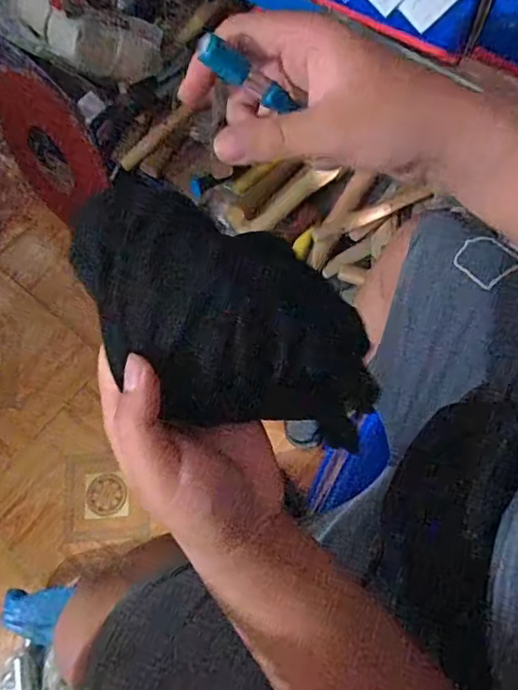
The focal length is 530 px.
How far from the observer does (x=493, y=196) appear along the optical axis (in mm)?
309

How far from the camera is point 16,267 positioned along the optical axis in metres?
1.288

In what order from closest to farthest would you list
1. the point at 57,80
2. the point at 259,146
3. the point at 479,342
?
the point at 259,146 < the point at 479,342 < the point at 57,80

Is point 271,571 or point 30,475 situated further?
point 30,475

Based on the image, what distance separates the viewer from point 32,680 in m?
0.891

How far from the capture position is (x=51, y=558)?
106.0 cm

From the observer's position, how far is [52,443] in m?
1.132

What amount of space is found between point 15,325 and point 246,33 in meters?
1.116

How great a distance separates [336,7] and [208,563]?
0.473 m

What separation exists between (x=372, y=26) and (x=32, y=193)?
1088 mm

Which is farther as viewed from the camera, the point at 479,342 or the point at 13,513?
the point at 13,513

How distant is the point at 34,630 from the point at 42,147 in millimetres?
920

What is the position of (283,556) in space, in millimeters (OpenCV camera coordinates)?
(13, 117, 291)

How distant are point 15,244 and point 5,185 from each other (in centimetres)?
14.4

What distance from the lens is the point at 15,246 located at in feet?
4.288

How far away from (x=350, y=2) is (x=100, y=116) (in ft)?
2.159

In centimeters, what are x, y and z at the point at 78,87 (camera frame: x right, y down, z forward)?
(-35.0, -50.0, 103.6)

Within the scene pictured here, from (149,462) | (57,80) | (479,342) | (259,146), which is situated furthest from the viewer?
(57,80)

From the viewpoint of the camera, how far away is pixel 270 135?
277 millimetres

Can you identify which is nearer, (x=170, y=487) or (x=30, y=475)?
(x=170, y=487)

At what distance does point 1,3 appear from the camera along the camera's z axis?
0.948 metres

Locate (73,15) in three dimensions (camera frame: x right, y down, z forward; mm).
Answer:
(-320, -567, 920)

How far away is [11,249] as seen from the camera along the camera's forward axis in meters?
1.298
